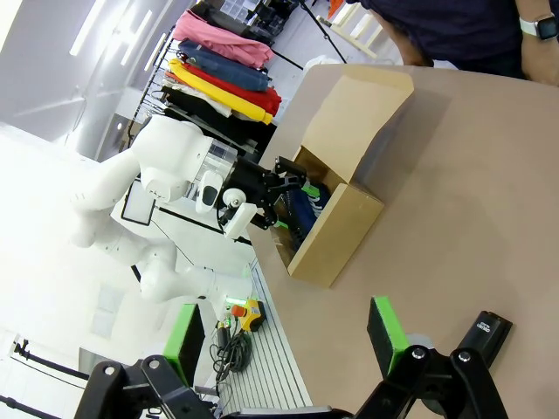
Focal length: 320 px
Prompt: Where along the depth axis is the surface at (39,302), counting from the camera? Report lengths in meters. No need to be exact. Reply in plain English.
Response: I'd say 1.6 meters.

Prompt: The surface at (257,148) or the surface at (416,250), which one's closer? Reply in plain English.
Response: The surface at (416,250), I think.

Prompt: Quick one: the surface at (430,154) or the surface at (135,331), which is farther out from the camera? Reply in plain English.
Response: I think the surface at (135,331).

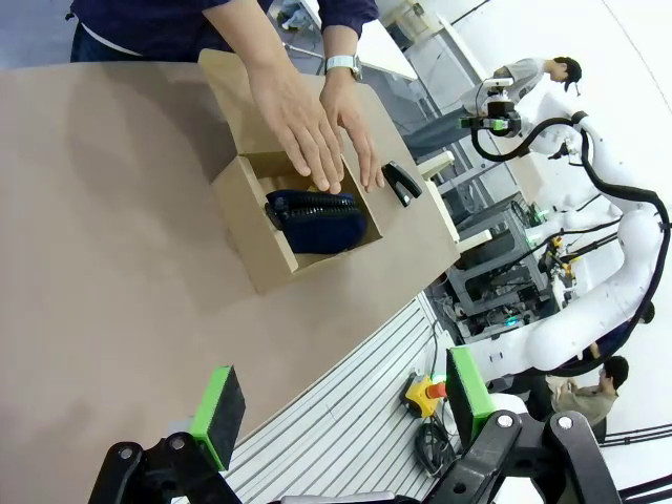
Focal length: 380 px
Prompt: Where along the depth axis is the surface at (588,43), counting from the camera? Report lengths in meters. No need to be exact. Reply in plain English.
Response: I'd say 2.7 meters.

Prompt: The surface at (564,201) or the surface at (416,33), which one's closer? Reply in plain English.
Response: The surface at (564,201), I think.

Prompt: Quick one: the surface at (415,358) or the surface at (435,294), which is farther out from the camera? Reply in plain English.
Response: I think the surface at (435,294).

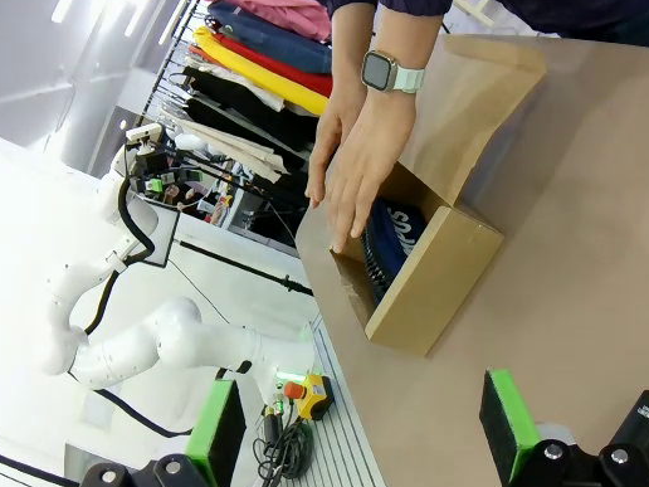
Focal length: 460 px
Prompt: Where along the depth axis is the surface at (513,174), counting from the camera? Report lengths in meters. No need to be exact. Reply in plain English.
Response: I'd say 0.5 meters.

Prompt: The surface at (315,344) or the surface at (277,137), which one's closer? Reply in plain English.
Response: The surface at (315,344), I think.

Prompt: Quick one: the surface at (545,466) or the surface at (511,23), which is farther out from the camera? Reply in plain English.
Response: I think the surface at (511,23).

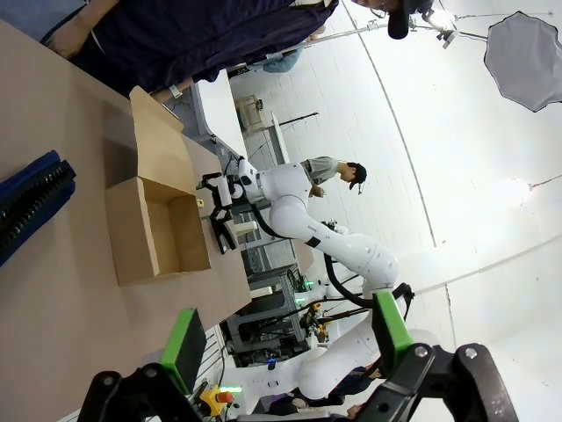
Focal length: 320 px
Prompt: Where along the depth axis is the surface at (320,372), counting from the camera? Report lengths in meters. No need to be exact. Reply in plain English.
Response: I'd say 0.9 meters.

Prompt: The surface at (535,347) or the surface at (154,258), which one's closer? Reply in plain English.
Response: The surface at (154,258), I think.

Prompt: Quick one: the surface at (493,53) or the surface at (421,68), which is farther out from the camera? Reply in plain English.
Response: I think the surface at (421,68).

